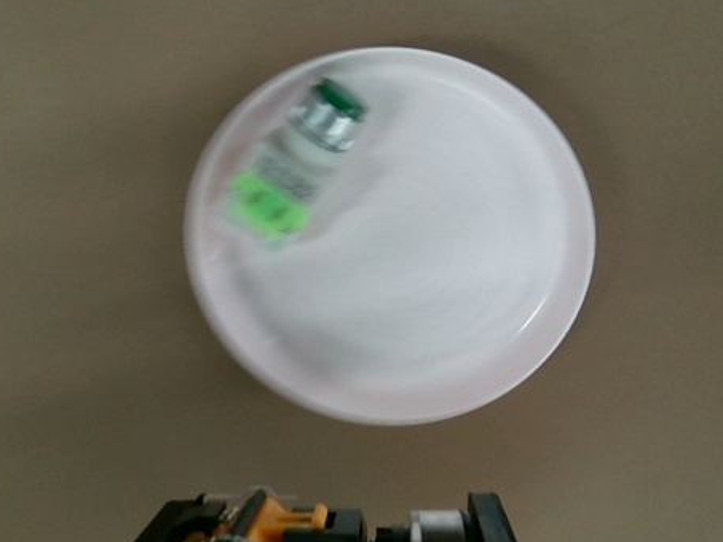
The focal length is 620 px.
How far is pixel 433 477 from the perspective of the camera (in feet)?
1.176

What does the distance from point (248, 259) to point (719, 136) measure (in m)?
0.221

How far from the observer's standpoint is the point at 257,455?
36.4 cm

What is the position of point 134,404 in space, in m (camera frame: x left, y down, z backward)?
(0.131, 0.077, -0.356)

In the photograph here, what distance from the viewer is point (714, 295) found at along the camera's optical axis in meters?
0.295

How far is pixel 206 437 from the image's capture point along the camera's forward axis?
36.2 cm

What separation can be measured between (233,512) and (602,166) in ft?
0.720

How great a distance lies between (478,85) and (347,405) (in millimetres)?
173

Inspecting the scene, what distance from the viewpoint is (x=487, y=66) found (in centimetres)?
26.3

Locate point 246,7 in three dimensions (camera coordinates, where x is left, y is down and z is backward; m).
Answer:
(0.048, -0.111, -0.263)

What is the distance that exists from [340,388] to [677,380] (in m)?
0.176

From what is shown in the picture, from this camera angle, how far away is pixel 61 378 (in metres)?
0.354

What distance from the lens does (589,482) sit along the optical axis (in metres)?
0.349

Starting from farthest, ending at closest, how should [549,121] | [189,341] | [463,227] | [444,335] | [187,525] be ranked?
[189,341], [444,335], [463,227], [549,121], [187,525]

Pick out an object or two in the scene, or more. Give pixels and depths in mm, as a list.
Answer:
- pink dish [462, 292]: 303 mm

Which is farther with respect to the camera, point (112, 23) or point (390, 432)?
point (390, 432)

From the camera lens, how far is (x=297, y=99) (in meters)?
0.263

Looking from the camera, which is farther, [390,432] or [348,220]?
[390,432]
